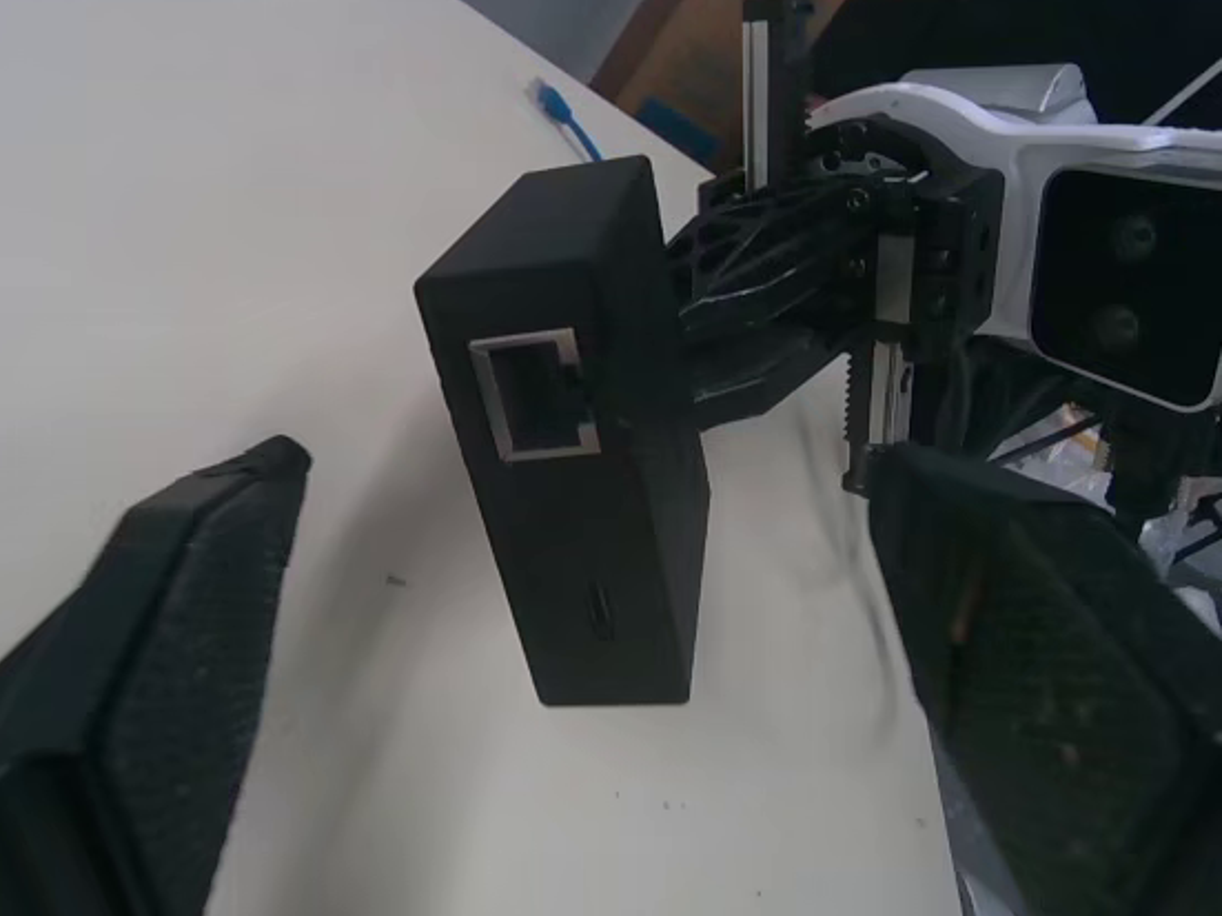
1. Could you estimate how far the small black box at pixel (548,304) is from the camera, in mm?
93 mm.
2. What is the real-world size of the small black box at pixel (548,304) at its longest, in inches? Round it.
3 in.
